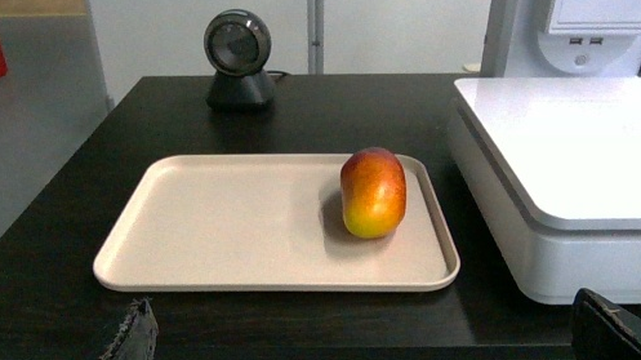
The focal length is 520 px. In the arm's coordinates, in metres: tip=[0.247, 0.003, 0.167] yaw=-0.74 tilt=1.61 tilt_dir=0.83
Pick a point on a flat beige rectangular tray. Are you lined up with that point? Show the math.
Flat beige rectangular tray: pixel (225, 236)
Spot straight below the gripper: below the image
Offset right in the image ≈ -0.089 m
Offset up in the image ≈ 0.321 m
Image right, in the arm's axes = (cos(yaw), sin(yaw)) = (cos(-0.74), sin(-0.74)) = (0.738, -0.674)
Image up, in the arm's axes = (-sin(yaw), cos(yaw)) = (0.674, 0.738)
Move = offset right * image right + offset up * image up = -0.089 * (0.738, -0.674) + 0.321 * (0.674, 0.738) = (0.151, 0.297) m
New position = tip + move = (0.247, 0.003) + (0.151, 0.297) = (0.398, 0.300) m
Length of the move = sqrt(0.151^2 + 0.297^2) = 0.333 m
Lined up (within 0.02 m)? 0.333 >= 0.02, so no
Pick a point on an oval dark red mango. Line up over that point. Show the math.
Oval dark red mango: pixel (374, 192)
Spot straight below the gripper: below the image
Offset right in the image ≈ 0.044 m
Offset up in the image ≈ 0.314 m
Image right, in the arm's axes = (cos(yaw), sin(yaw)) = (cos(-0.74), sin(-0.74)) = (0.738, -0.674)
Image up, in the arm's axes = (-sin(yaw), cos(yaw)) = (0.674, 0.738)
Move = offset right * image right + offset up * image up = 0.044 * (0.738, -0.674) + 0.314 * (0.674, 0.738) = (0.244, 0.202) m
New position = tip + move = (0.247, 0.003) + (0.244, 0.202) = (0.491, 0.205) m
Length of the move = sqrt(0.244^2 + 0.202^2) = 0.317 m
Lined up to begin with (within 0.02 m)? 0.317 >= 0.02, so no
